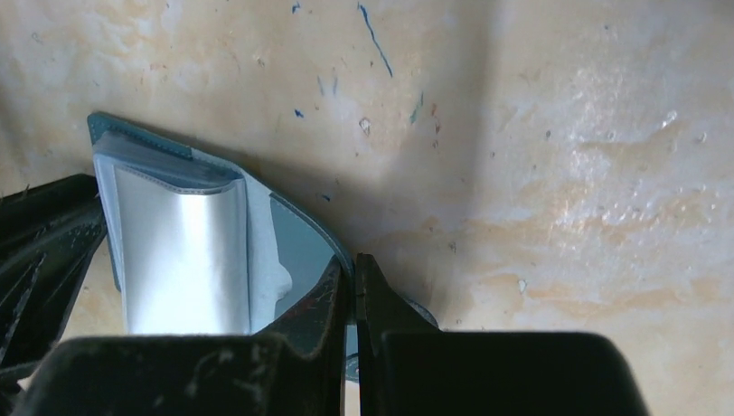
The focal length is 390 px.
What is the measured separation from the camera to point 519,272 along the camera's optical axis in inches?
5.78

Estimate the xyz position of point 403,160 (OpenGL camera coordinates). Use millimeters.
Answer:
(13, 17, -141)

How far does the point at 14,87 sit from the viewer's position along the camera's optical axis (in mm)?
180

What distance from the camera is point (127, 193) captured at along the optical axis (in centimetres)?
15.8

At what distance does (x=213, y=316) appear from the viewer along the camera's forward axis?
0.586ft

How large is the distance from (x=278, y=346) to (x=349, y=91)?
115mm

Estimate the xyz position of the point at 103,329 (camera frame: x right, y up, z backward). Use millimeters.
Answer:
(-170, -78, -249)

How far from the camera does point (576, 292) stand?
5.66 inches

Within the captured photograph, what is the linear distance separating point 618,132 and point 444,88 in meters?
0.05

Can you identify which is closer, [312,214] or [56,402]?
[56,402]

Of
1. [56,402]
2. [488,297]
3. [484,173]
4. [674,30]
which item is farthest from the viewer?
[488,297]

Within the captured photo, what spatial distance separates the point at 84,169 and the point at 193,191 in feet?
0.28

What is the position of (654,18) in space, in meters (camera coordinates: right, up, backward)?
(0.077, 0.051, -0.103)

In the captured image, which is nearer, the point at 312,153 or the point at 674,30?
the point at 674,30

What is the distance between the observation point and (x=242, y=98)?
14.9 cm

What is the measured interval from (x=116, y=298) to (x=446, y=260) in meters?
0.20

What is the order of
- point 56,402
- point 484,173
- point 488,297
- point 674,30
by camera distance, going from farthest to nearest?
point 488,297 → point 484,173 → point 674,30 → point 56,402

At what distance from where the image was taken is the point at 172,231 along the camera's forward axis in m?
0.16

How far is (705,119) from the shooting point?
0.360 feet

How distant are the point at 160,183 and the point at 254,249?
47 millimetres

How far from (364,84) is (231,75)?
52mm

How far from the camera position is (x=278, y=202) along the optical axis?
6.26 inches
